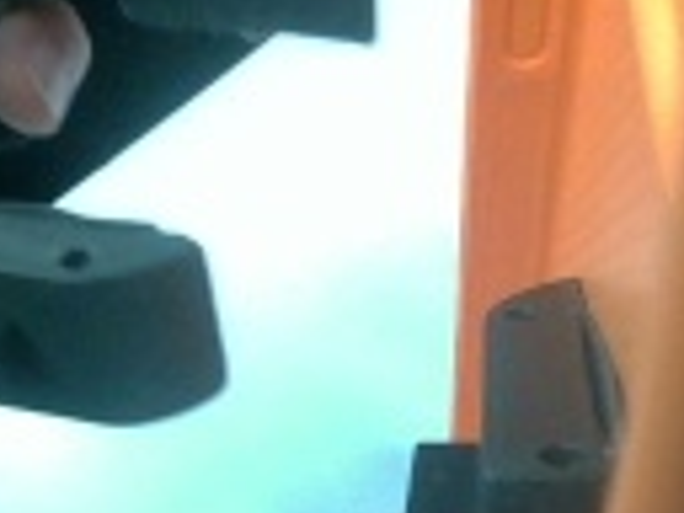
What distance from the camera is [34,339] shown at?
0.12 metres

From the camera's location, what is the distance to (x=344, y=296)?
41.5 centimetres

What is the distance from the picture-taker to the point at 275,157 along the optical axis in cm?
51.5

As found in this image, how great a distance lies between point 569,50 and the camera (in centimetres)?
16.6

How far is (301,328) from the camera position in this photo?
41.3cm

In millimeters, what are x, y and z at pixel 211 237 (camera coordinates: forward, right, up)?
(489, -52, 7)

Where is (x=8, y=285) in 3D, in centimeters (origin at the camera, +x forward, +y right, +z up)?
(11.5, -3.1, -0.3)

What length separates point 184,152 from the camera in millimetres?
560

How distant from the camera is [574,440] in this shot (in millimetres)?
90

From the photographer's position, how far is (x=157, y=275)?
11.5 cm

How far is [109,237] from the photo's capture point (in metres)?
0.12

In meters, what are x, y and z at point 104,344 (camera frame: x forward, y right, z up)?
(0.116, -0.023, -0.009)
